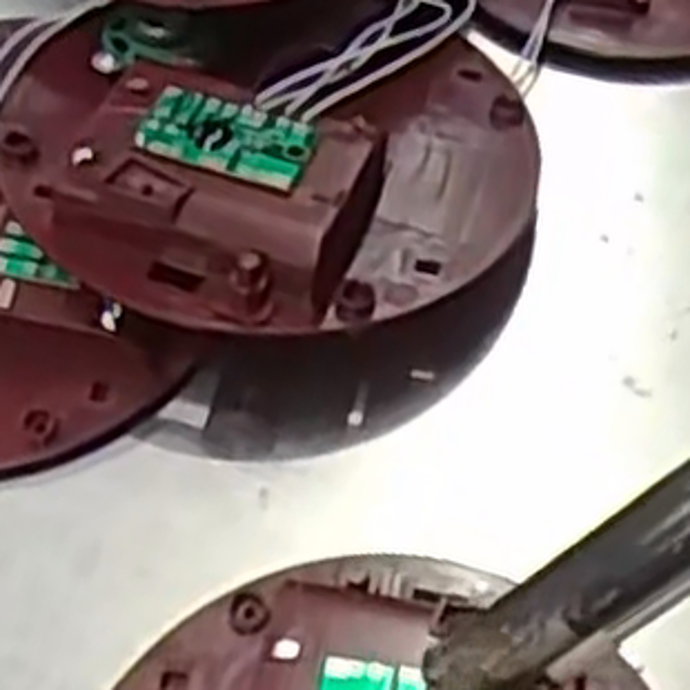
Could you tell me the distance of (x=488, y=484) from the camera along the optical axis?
0.35 m

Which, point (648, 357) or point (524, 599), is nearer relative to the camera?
point (524, 599)

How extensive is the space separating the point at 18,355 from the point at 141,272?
46 mm

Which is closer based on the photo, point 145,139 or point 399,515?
point 145,139

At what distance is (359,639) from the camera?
0.942ft

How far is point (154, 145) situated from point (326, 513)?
0.328ft

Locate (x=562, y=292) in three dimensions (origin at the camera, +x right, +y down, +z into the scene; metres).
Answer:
(0.050, -0.012, 0.349)

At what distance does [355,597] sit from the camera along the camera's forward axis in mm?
295

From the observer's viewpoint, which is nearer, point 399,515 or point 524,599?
point 524,599

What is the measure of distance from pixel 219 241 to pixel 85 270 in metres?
0.03

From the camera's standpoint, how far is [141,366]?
0.34m

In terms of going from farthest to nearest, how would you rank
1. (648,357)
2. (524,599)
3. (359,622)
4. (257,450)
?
(257,450) → (648,357) → (359,622) → (524,599)

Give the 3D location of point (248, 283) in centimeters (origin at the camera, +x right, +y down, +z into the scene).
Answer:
(-1.9, -1.2, 30.3)

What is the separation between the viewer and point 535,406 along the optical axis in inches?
13.62

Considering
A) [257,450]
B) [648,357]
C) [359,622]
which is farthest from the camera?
[257,450]

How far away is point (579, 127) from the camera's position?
14.65 inches

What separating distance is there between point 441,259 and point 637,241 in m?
0.05

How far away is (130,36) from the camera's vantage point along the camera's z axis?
0.35 m

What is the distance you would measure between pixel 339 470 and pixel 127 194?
3.63 inches

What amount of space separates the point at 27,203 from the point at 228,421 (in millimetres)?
78

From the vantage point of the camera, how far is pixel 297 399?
0.37 metres

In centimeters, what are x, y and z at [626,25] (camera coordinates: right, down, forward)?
(7.1, -8.0, 37.4)

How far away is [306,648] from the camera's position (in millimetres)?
286
